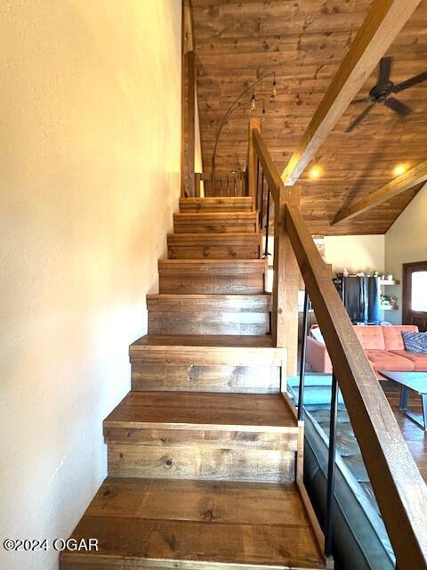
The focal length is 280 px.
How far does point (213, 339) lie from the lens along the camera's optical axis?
1515mm

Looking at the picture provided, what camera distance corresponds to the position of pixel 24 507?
2.27 ft

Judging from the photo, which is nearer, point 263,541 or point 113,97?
point 263,541

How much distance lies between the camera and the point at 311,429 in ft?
4.72

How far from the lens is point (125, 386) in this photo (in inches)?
51.9

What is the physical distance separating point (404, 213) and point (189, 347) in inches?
293

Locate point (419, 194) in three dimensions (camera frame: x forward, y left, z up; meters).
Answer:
(6.25, -4.62, 2.03)

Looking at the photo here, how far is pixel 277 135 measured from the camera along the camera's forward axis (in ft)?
16.7

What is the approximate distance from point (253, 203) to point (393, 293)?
6047mm

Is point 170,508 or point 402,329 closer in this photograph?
point 170,508

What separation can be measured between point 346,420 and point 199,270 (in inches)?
72.7

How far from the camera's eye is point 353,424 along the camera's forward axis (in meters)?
0.62

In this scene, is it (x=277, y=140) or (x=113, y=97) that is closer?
(x=113, y=97)

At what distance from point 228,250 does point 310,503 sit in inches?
66.2

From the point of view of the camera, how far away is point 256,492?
40.0 inches

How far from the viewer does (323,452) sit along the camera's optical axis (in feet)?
4.02

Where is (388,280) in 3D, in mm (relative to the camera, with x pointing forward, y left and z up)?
(6957, -4367, 100)

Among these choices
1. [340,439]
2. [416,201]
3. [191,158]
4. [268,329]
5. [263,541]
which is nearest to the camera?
[263,541]

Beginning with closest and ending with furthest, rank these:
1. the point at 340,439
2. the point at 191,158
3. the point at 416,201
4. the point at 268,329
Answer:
the point at 268,329, the point at 340,439, the point at 191,158, the point at 416,201

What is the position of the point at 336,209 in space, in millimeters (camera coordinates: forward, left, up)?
(6656, -2945, 1797)

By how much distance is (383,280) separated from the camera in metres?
6.98

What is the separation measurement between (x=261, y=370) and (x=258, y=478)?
44cm

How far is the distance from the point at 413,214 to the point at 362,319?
2.70m
